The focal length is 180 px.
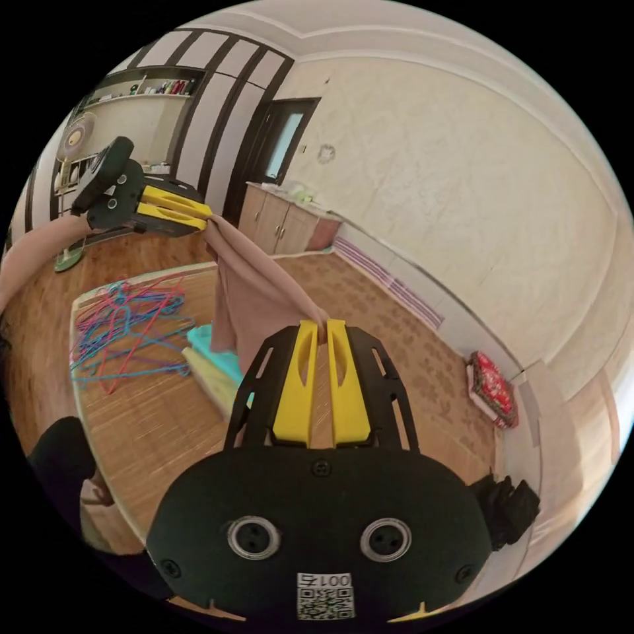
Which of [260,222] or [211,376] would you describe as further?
[260,222]

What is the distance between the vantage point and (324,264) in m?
1.400

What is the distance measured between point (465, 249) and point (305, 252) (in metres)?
1.274

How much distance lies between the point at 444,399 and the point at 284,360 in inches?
43.12

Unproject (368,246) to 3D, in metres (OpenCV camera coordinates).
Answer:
(0.431, -0.675, 1.535)

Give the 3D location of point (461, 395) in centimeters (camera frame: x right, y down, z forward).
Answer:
(89.8, 45.8, 91.7)

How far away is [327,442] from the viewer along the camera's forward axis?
18.67 inches

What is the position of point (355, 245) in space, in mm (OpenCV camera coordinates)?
(328, -706, 1590)

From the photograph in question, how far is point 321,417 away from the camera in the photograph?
529 millimetres

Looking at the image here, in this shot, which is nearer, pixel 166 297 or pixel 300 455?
pixel 300 455

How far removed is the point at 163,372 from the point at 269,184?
6.840 feet

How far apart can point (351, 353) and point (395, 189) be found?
67.77 inches

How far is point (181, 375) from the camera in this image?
42.5 cm

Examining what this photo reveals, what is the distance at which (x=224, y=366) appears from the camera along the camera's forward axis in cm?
39.7

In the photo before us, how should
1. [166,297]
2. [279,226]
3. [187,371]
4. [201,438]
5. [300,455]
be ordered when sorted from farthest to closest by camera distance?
1. [279,226]
2. [166,297]
3. [187,371]
4. [201,438]
5. [300,455]

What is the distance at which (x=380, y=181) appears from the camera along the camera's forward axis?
50.43 inches

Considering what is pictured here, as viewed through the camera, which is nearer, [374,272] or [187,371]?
[187,371]

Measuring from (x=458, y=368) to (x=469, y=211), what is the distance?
119.5 cm

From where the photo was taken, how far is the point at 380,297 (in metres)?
1.384

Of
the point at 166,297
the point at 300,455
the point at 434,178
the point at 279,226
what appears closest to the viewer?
the point at 300,455

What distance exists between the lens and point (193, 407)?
0.385m

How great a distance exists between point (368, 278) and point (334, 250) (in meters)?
0.428

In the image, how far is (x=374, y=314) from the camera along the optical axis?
1138mm
